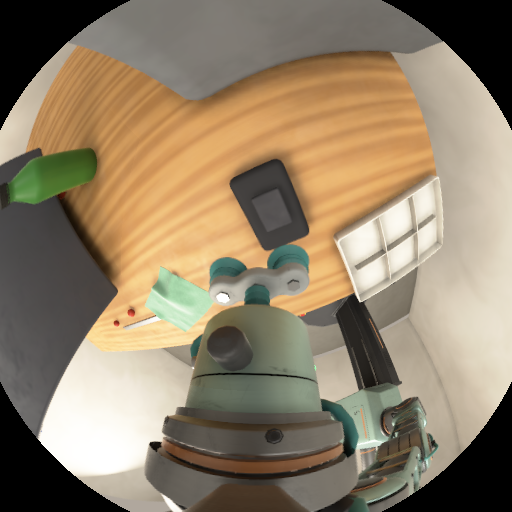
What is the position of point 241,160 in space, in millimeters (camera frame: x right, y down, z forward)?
(-23, -151, 243)

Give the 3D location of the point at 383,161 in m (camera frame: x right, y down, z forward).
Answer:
(0.234, -0.173, 0.220)

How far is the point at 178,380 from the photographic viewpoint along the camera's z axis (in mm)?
1970

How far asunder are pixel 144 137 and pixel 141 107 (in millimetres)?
67

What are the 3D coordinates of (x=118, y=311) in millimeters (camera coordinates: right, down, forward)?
(-519, 210, 479)

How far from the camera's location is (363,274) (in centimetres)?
34.5

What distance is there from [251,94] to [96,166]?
35.0 centimetres

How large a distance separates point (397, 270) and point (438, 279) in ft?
4.32

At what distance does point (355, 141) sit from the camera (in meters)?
0.21

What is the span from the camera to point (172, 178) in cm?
25.7

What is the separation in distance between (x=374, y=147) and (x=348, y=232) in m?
0.17

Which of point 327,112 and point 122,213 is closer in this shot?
point 327,112

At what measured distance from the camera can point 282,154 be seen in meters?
0.24

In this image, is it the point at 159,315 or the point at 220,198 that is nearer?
the point at 220,198

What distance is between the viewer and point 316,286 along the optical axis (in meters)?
0.37

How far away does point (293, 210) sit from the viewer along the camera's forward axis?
25.6 centimetres

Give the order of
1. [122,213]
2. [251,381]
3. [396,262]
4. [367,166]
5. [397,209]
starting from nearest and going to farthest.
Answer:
[251,381] → [367,166] → [397,209] → [122,213] → [396,262]

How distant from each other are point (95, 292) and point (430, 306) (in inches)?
90.72

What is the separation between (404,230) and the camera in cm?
28.2

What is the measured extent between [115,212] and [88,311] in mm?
236

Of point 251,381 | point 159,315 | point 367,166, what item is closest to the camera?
point 251,381

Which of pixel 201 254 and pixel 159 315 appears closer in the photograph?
pixel 201 254

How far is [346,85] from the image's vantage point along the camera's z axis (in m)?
0.15
